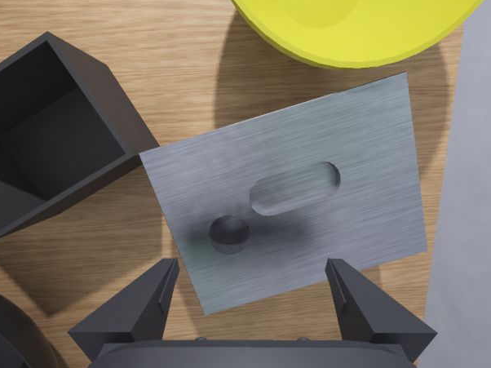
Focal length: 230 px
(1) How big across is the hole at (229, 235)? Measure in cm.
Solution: 2.8
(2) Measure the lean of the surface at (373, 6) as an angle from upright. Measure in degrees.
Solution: 45
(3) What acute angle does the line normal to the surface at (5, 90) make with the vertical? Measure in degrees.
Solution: 90
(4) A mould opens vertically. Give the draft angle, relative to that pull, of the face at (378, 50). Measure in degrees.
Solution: 30
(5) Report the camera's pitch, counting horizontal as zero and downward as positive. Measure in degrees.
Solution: 79
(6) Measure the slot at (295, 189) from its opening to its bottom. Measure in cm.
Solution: 0.7
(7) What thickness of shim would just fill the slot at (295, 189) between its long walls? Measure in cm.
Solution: 2.5
